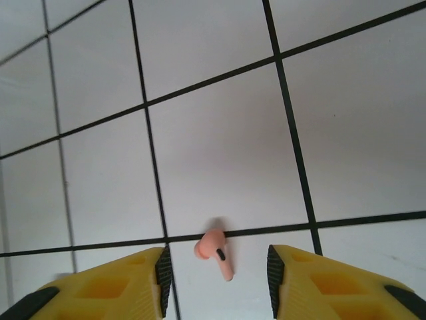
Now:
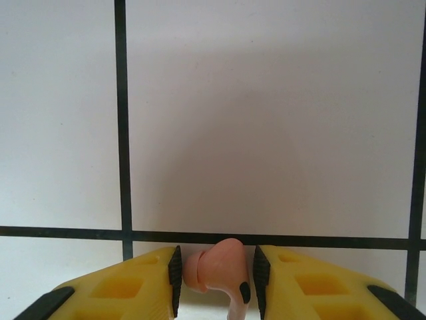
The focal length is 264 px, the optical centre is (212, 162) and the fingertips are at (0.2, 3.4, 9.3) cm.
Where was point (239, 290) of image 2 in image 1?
[216, 252]
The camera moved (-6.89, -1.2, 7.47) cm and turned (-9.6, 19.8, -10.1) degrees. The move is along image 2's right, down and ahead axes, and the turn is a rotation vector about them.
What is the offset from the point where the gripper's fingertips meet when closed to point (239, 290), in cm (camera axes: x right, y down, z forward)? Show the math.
In image 1: (216, 252)
Lens distortion: small
Corrected for the turn = (216, 252) rotated by (9.6, -19.8, 10.1) degrees = (111, 200)
Shift in x = 111 - 239 = -128 px
Pixels from centre = 111 - 212 = -101 px
Depth = (focal length * move right - pixels from centre * move ahead) / shift = (264 * (-6.89) - (-101) * 7.47) / (-128) = (-1818.96 - (-754.47)) / (-128) = -1064.49 / (-128) = 8.3 cm
Right of the camera = (x - centre x) * depth / focal length = (239 - 212) * 8.3 / 264 = 0.8 cm
Down from the camera = (y - centre y) * depth / focal length = (290 - 162) * 8.3 / 264 = 4.0 cm
Offset = (right, down, depth) - fingertips = (0.8, 4.0, 8.3) - (0.2, 3.4, 9.3) = (0.6, 0.6, -1.0) cm
Between the fingers? yes
